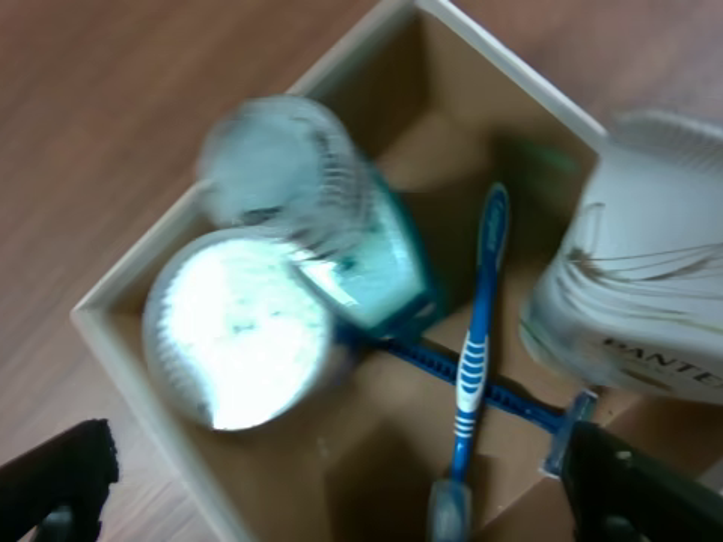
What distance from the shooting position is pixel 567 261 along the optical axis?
93 mm

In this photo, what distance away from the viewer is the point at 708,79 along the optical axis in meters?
0.247

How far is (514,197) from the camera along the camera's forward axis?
258 millimetres

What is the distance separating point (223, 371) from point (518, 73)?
15.6 centimetres

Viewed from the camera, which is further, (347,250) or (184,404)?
(184,404)

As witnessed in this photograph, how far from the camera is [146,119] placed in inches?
12.55

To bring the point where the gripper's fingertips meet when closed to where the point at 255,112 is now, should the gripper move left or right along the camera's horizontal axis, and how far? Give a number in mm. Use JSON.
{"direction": "left", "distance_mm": 17}

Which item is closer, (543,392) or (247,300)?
(247,300)

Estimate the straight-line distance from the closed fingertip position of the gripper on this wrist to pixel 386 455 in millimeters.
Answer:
173

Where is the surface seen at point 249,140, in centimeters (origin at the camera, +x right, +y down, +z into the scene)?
(-2.3, -2.7, 9.9)

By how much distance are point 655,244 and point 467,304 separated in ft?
0.625

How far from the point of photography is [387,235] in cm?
13.2

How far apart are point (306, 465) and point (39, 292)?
21.8 centimetres

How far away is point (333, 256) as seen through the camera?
0.124 metres

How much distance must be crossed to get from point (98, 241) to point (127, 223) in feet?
0.079

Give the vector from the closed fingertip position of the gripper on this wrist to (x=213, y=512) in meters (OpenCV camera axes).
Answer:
(-0.049, 0.053, 0.078)

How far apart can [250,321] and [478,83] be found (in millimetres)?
131

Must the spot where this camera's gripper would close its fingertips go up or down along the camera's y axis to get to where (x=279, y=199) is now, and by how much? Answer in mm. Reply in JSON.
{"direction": "up", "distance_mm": 48}

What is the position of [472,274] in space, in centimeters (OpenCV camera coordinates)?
(5.7, 0.2, 25.8)

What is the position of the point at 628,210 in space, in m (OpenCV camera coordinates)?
(0.035, -0.008, 0.065)

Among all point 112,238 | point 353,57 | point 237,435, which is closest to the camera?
point 353,57

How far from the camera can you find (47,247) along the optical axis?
1.062 ft

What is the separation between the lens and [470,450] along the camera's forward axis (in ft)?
0.808

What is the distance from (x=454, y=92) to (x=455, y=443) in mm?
169

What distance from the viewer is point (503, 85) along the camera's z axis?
17.5 cm

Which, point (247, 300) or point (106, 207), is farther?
point (106, 207)

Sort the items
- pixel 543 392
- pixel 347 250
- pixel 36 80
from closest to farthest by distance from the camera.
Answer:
pixel 347 250
pixel 543 392
pixel 36 80
